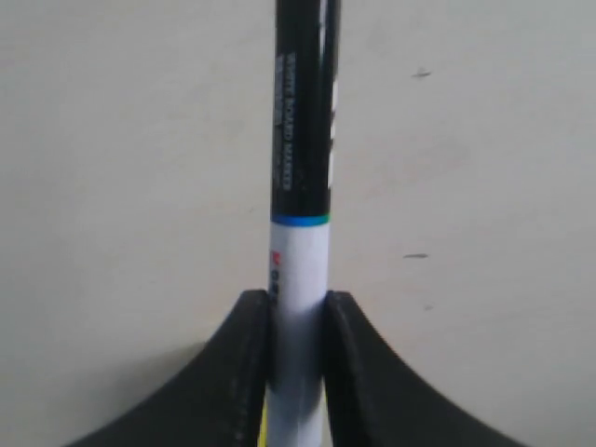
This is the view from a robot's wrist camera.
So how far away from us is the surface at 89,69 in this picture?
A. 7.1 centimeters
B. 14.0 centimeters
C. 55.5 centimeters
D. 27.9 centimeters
D

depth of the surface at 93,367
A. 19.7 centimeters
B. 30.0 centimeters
B

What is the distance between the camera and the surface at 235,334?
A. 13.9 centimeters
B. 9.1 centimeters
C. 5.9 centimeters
B

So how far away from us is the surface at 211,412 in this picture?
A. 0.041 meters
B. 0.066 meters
B

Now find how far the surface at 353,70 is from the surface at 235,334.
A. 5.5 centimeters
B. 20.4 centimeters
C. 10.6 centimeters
B

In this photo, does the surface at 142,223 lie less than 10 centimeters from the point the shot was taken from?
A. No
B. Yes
A

